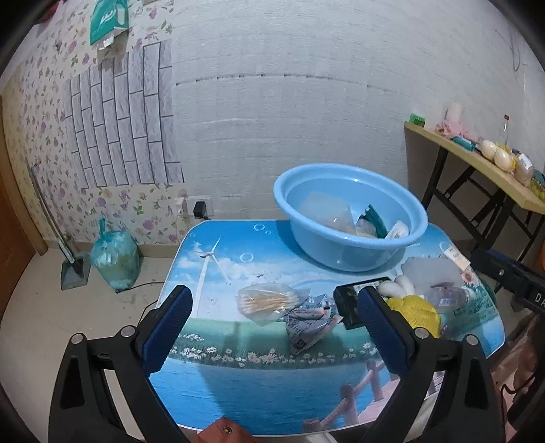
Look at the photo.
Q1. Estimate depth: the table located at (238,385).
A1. The depth is 17.2 centimeters.

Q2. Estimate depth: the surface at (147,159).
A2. Estimated at 71.6 centimeters.

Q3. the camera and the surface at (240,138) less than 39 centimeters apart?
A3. Nope.

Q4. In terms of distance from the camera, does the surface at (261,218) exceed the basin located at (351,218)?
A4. Yep.

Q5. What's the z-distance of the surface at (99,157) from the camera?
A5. I'd estimate 67.2 centimeters.

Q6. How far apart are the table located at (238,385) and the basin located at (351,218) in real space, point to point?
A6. It comes to 23.3 centimeters.

